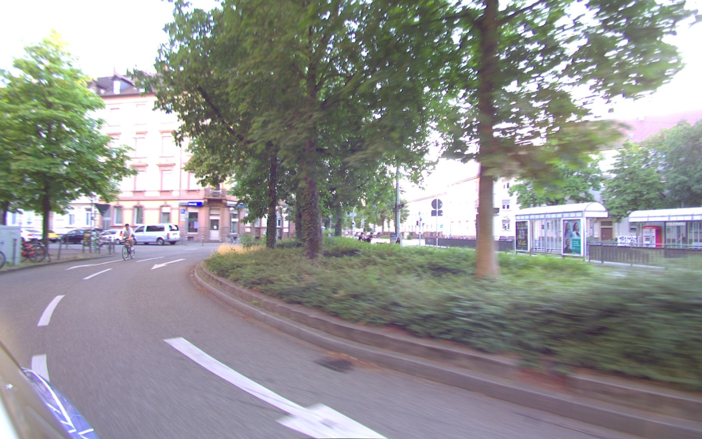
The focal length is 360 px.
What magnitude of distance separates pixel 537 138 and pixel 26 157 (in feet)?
67.5

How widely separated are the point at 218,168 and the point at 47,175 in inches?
292

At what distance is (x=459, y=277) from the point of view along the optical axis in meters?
7.49

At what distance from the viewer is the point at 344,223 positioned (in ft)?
101

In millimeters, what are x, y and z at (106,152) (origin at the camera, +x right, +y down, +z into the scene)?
(-12031, -3207, 18393)

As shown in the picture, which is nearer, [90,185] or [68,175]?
[68,175]

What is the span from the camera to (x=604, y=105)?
4743 millimetres

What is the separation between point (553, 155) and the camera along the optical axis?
19.6ft

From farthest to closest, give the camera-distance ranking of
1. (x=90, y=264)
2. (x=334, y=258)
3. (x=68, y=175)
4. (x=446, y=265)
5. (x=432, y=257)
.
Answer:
(x=68, y=175), (x=90, y=264), (x=334, y=258), (x=432, y=257), (x=446, y=265)

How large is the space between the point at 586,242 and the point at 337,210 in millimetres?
13232

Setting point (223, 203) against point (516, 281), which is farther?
point (223, 203)

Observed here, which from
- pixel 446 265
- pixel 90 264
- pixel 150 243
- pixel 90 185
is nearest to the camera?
pixel 446 265

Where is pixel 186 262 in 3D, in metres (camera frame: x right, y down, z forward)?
(-7.73, 2.07, 17.70)

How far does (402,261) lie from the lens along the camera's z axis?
9.45 metres

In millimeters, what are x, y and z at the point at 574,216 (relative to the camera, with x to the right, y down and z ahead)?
(11490, -93, 18306)

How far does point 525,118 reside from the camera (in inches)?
213

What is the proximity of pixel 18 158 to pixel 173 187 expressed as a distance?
23375 millimetres

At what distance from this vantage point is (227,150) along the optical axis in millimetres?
12740

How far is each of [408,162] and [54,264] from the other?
1606cm

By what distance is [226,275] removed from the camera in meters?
9.43

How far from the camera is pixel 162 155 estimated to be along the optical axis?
1566 inches

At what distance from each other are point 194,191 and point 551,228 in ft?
108

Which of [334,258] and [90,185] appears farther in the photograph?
[90,185]
